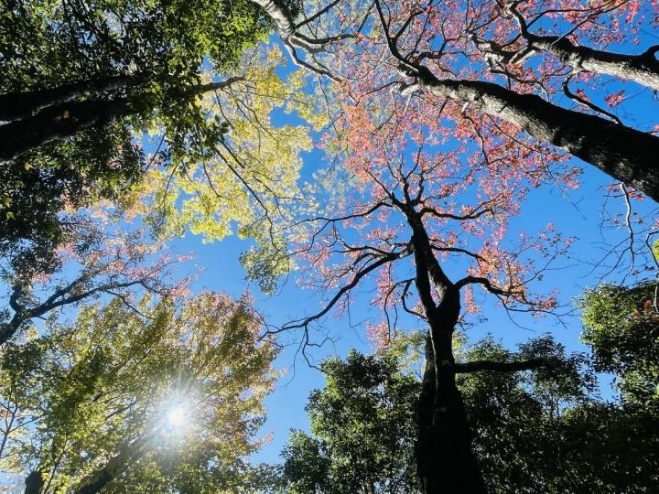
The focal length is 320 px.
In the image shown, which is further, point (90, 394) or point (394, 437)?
point (394, 437)

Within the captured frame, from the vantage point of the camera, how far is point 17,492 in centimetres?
1887

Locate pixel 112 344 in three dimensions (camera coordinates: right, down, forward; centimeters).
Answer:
(-703, 312, 938)

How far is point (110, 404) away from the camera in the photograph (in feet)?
25.5

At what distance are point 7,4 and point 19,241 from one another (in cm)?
500

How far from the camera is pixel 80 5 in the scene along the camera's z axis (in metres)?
3.85

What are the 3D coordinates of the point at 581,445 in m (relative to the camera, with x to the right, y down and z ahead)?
(6.26, 5.04, 8.79)

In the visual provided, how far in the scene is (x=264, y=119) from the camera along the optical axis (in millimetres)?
11404

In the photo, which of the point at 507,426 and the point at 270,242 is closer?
the point at 270,242

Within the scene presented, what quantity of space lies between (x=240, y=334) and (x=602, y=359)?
436 inches

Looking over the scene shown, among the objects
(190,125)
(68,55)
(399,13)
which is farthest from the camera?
(399,13)

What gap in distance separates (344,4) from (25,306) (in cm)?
1401

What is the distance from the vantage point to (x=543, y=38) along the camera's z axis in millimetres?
5846

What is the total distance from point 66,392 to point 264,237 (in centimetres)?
548

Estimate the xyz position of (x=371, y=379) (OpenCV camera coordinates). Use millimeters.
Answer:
(1292, 4485, 10954)

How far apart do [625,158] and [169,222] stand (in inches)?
353

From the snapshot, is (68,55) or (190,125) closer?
(190,125)

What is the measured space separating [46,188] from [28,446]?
5349 mm

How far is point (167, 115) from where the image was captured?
312cm

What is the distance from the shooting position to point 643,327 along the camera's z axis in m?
9.30

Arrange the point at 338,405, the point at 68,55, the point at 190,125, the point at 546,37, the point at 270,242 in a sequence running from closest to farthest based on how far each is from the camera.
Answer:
1. the point at 190,125
2. the point at 68,55
3. the point at 546,37
4. the point at 270,242
5. the point at 338,405

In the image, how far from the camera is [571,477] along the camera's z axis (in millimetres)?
8610

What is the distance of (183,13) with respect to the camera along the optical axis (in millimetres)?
4244
